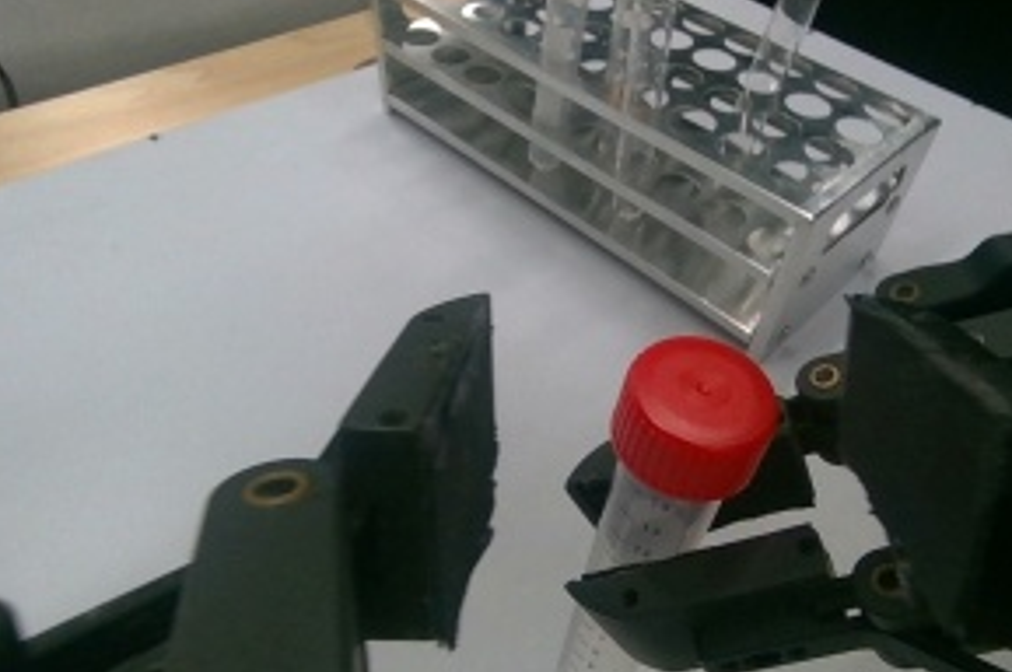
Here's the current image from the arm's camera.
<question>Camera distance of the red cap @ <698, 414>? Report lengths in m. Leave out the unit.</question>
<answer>0.098</answer>
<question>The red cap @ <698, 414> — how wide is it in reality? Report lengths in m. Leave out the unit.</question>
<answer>0.020</answer>
